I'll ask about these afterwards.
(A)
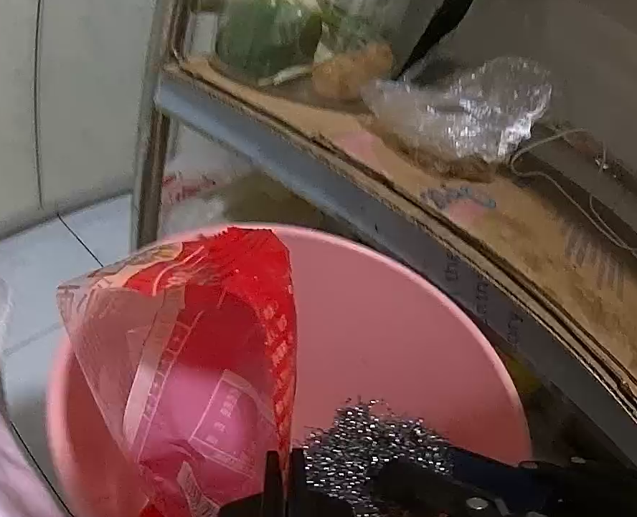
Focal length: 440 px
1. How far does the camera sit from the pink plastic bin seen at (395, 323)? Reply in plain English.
Somewhere near 27.4 cm.
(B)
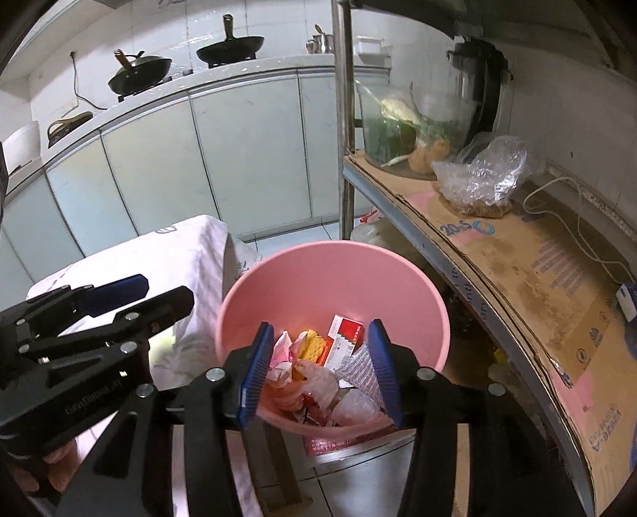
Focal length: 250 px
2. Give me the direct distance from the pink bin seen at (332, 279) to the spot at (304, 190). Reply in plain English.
I'd say 78.4 cm.
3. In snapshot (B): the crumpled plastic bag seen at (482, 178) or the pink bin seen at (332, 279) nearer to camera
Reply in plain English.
The crumpled plastic bag sits closer.
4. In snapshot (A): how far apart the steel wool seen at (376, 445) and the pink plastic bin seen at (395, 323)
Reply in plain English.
About 11.5 cm.
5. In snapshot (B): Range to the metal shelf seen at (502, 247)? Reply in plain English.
Maybe 23.2 cm.
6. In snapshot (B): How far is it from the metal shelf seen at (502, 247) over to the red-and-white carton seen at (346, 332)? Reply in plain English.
Approximately 24.1 cm.
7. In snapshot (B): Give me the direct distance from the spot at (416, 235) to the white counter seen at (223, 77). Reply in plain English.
That's roughly 82.5 cm.
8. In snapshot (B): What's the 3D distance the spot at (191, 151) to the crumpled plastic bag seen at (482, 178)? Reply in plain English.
~91.8 cm
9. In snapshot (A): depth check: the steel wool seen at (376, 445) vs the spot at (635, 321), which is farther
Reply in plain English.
Farther: the spot at (635, 321)
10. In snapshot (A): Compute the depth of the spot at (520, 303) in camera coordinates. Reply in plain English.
It's roughly 26.1 cm from the lens.
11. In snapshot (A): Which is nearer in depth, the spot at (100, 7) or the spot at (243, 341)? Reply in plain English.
The spot at (243, 341) is nearer.
